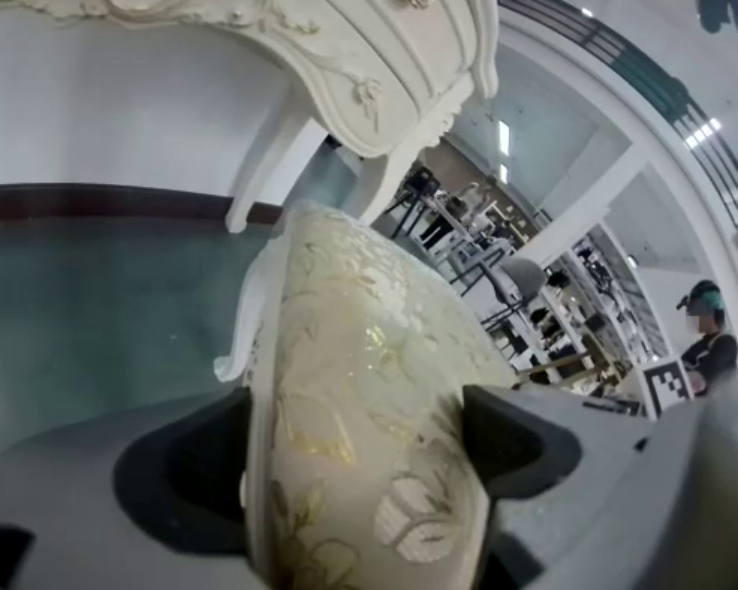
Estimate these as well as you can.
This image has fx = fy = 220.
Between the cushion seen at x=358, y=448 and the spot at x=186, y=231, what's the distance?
79 centimeters

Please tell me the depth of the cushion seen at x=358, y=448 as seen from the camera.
7 centimeters

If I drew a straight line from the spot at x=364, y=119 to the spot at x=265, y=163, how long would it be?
47 centimeters

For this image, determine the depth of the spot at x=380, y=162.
35 centimeters

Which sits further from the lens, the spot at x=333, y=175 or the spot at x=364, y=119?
the spot at x=333, y=175

